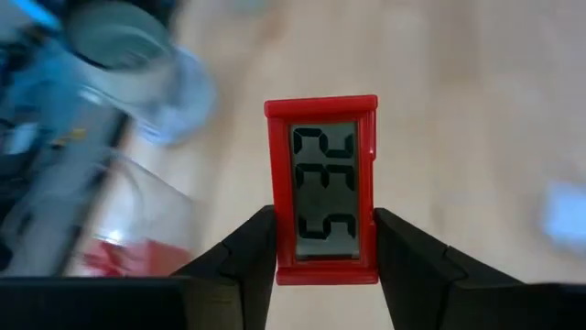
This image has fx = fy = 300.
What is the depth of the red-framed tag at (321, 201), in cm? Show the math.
Physical size ≈ 5.8 cm
Endpoints: (320, 98), (323, 283)
Apparent size = √((323 − 320)² + (283 − 98)²) = 185 px
Distance = focal length × physical size / apparent size = 300 × 5.8 / 185 = 9.4 cm
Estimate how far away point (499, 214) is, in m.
0.217
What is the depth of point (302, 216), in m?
0.098
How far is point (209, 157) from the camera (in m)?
0.385
